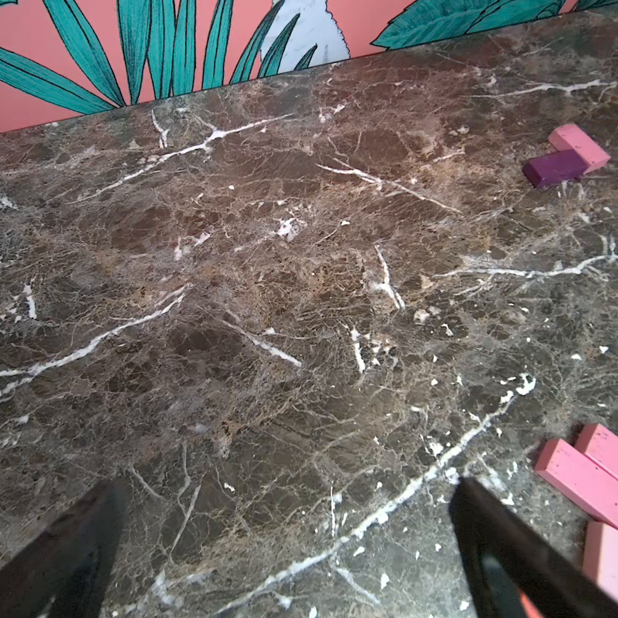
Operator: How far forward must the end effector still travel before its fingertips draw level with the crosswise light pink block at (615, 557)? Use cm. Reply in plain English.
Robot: 7.4 cm ahead.
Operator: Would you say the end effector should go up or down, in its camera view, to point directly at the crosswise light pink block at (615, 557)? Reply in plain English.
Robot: It has to go down to point at the crosswise light pink block at (615, 557).
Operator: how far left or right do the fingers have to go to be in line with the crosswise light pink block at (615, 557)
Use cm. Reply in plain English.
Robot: Just about 22.5 cm to the right.
